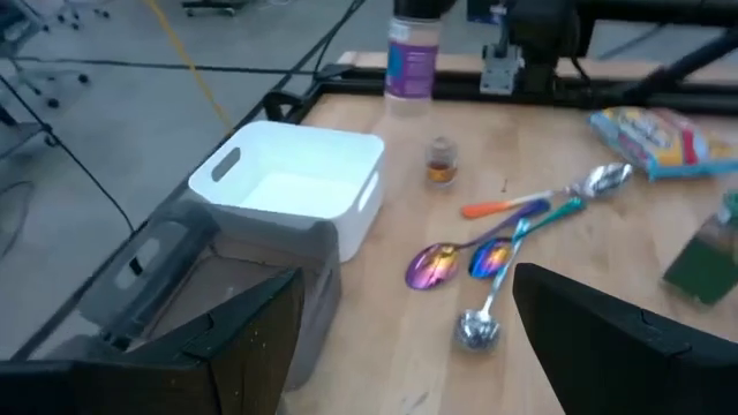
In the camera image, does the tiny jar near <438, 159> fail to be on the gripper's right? no
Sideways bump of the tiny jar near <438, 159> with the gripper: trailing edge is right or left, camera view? left
